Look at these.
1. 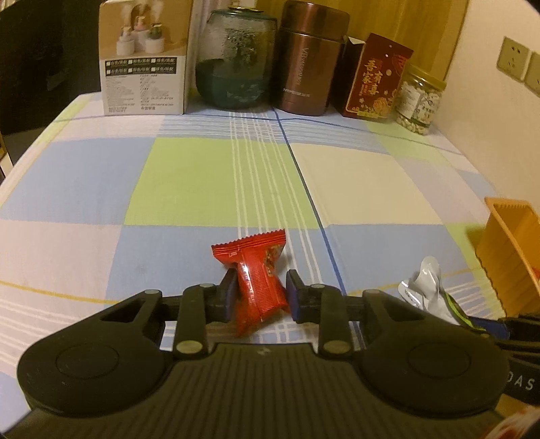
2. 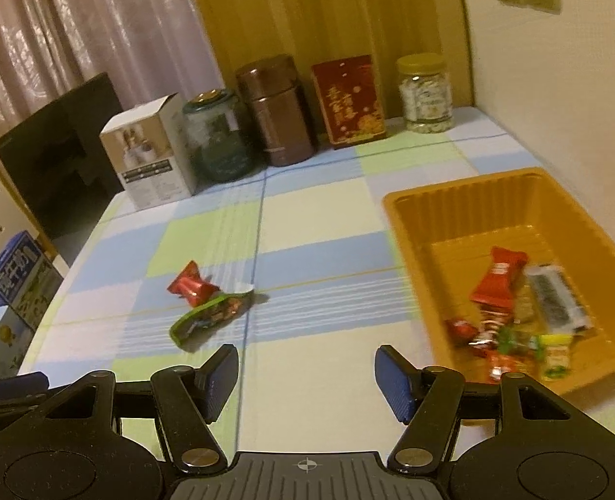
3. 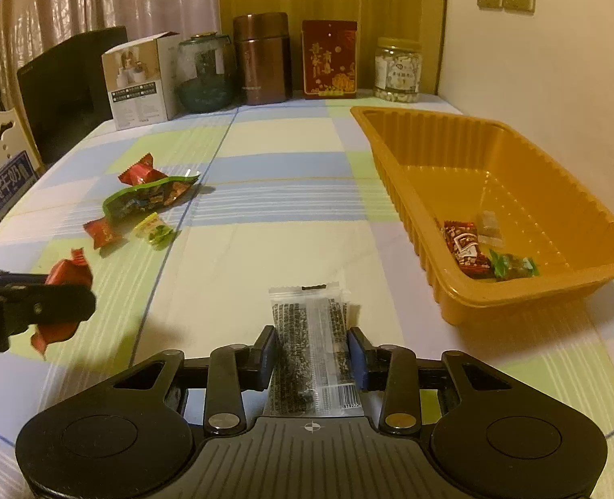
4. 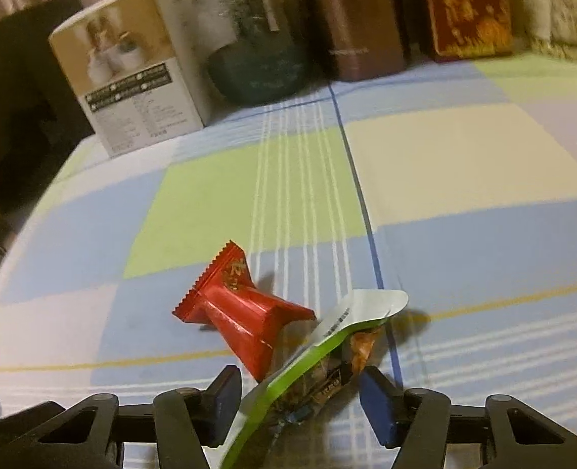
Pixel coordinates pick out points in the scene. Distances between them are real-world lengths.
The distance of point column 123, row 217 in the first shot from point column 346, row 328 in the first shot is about 196mm.
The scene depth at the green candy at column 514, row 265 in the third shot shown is 187mm.
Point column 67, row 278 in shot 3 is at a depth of 118mm.
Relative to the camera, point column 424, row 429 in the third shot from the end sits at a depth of 65mm.
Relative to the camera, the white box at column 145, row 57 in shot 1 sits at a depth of 265mm.
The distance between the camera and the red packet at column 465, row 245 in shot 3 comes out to 206mm.
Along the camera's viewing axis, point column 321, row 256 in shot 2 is 452mm out.
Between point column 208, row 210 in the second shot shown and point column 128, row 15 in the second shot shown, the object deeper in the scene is point column 128, row 15 in the second shot shown.
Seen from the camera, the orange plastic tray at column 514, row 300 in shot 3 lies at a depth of 109mm.
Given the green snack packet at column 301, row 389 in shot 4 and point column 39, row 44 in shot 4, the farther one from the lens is point column 39, row 44 in shot 4.
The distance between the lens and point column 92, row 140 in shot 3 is 501mm.
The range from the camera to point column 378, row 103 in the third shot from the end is 610mm.
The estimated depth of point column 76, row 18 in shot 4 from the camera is 314mm.
